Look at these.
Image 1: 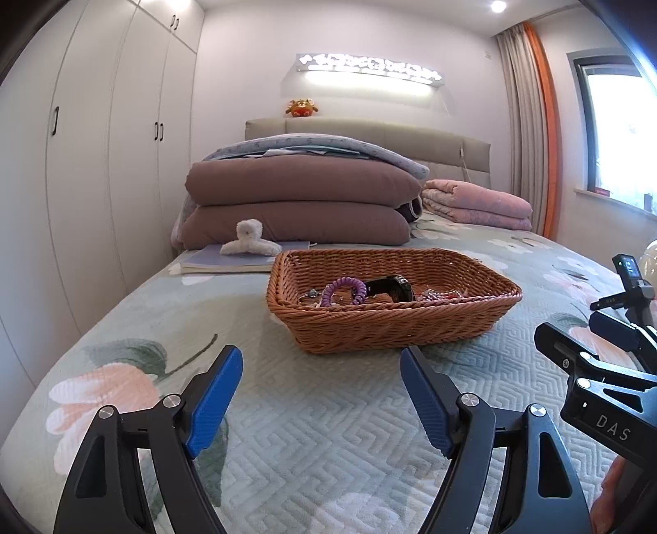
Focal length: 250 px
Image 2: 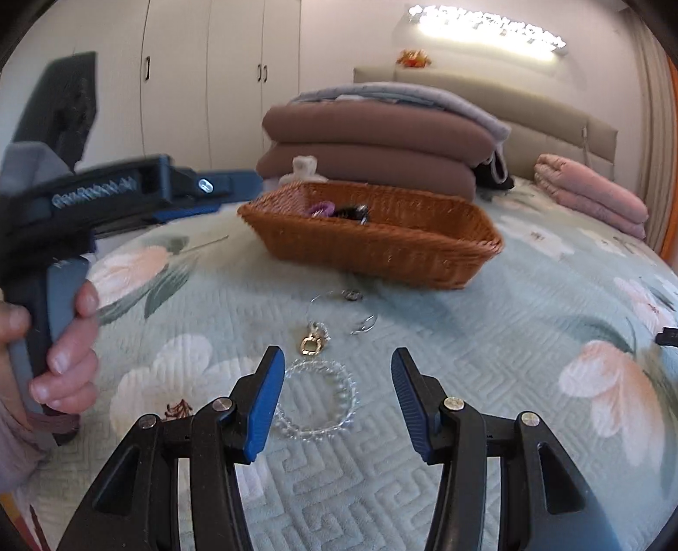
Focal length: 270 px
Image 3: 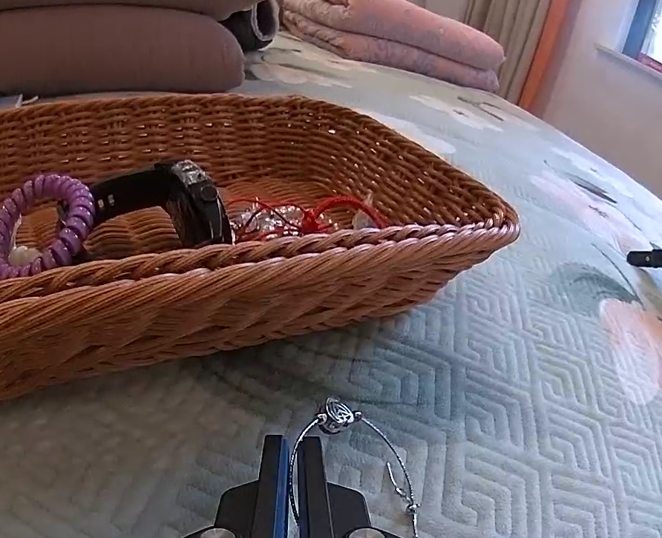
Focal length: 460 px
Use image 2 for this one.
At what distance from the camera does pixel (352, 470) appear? about 116 millimeters
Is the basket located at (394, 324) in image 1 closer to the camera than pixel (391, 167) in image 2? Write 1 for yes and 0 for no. 1
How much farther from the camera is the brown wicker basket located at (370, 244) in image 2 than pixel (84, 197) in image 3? 92 millimeters
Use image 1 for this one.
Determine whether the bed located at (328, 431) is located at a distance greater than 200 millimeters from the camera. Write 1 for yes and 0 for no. 0
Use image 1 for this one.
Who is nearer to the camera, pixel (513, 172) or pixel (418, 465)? pixel (418, 465)
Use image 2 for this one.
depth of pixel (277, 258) about 318 millimeters
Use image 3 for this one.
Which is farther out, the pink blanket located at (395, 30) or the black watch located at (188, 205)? the pink blanket
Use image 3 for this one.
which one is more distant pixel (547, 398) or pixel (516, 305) pixel (516, 305)
